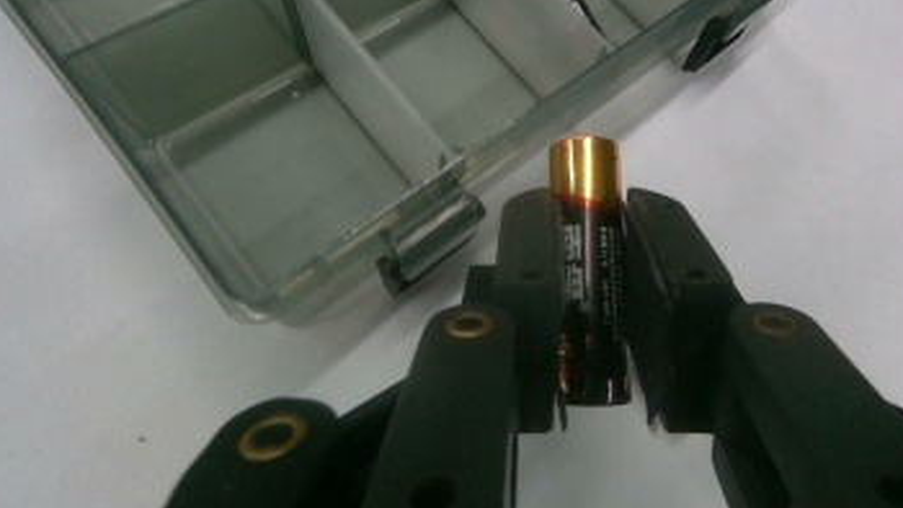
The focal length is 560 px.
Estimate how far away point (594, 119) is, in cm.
17.7
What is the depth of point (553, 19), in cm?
14.5
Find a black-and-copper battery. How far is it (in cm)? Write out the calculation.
Position in the image: (584, 171)
Endpoints: (583, 137), (594, 402)
Apparent size = √((594 − 583)² + (402 − 137)²) = 265 px
Actual size ≈ 4.4 cm
Depth = focal length × actual size ÷ apparent size = 560 × 4.4 ÷ 265 = 9.3 cm
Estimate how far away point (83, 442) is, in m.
0.123
